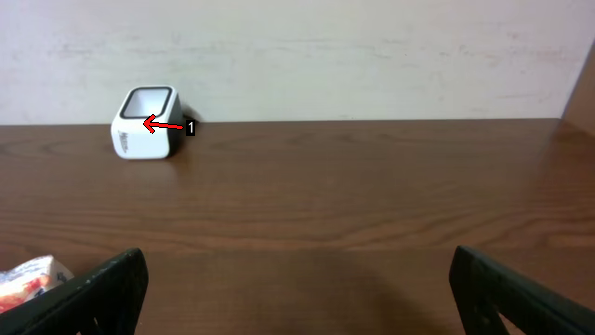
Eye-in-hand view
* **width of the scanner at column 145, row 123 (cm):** 11.1
